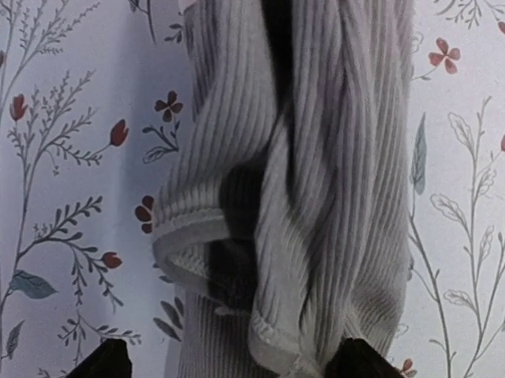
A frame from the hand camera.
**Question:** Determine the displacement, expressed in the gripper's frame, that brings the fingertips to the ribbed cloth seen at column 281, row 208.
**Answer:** 1.2cm right / 4.5cm up / 1.3cm forward

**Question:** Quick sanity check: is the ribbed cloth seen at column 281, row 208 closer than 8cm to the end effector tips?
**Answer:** yes

